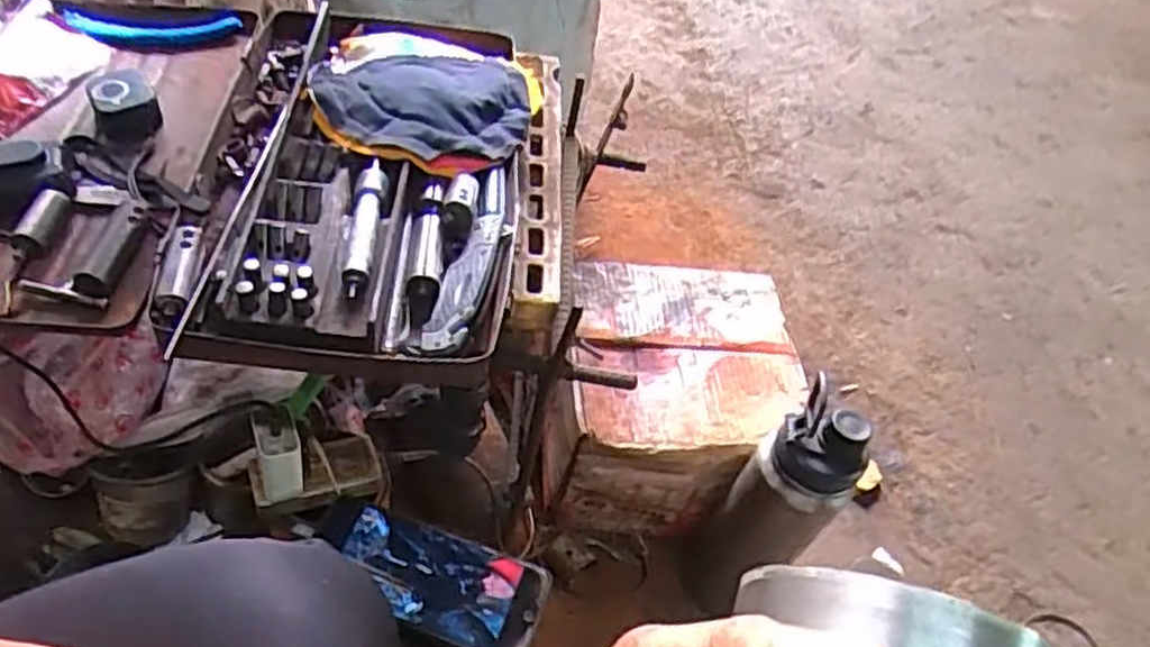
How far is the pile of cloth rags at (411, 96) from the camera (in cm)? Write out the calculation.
Edge pixels: (309, 72), (527, 133)
Real span ~ 17.1 cm
Apparent span = sqrt((527 - 309)**2 + (133 - 72)**2) = 226 px
Focal length ~ 840 px
Distance from the camera = focal length * real span / apparent span = 840 * 17.1 / 226 = 63.6 cm
